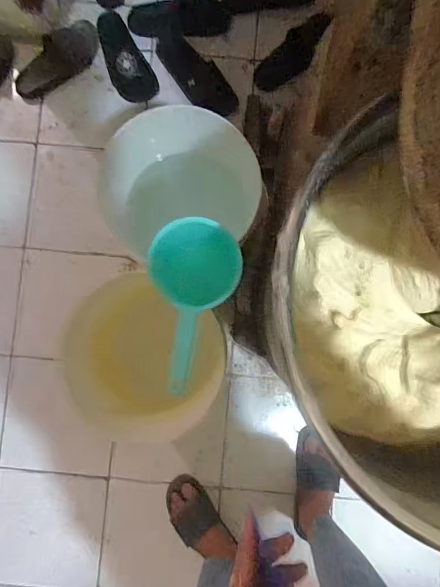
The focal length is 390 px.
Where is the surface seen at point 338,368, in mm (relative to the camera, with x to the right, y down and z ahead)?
(174, 110, 570)

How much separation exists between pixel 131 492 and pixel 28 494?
0.327 m

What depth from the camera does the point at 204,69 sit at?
42.20 inches

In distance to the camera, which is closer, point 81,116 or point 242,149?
point 242,149

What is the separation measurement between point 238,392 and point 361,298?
1.908ft

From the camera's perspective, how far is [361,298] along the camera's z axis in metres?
0.549

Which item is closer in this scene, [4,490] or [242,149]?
[242,149]

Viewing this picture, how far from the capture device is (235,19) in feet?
3.476

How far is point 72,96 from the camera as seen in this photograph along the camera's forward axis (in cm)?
103.3

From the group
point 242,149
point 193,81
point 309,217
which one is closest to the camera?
point 309,217

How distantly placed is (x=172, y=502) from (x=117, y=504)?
16.1cm

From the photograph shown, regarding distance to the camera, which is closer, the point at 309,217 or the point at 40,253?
the point at 309,217

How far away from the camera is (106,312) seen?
3.160 feet

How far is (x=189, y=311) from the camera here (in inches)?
22.91

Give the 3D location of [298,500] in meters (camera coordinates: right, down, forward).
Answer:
(0.212, 0.555, 1.039)

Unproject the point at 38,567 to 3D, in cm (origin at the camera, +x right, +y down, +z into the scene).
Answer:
(-54.3, 81.7, 115.6)

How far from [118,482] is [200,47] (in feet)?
3.963

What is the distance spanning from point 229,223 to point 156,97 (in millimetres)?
509

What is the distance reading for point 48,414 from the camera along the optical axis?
1.096m

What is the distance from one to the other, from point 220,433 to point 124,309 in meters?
0.420

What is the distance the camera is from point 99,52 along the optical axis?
1.050 m

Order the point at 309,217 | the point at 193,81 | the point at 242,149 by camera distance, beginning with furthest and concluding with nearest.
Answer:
the point at 193,81 > the point at 242,149 > the point at 309,217

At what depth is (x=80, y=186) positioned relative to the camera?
1.056 m
